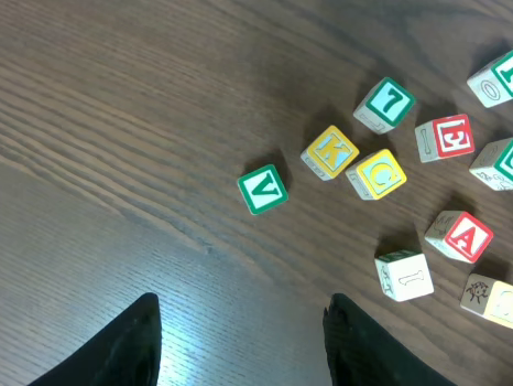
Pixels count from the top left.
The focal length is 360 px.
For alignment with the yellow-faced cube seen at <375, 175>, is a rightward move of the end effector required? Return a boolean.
True
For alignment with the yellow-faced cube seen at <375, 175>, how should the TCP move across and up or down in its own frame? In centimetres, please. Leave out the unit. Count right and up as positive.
[10.3, -3.9]
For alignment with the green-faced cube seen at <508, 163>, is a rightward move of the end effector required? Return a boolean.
True
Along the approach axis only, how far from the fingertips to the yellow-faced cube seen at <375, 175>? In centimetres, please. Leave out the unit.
17.6
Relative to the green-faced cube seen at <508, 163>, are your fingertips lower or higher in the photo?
Lower
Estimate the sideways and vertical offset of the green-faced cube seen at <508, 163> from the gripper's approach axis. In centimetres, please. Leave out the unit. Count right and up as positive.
[20.6, -3.1]
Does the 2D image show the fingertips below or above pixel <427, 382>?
Above
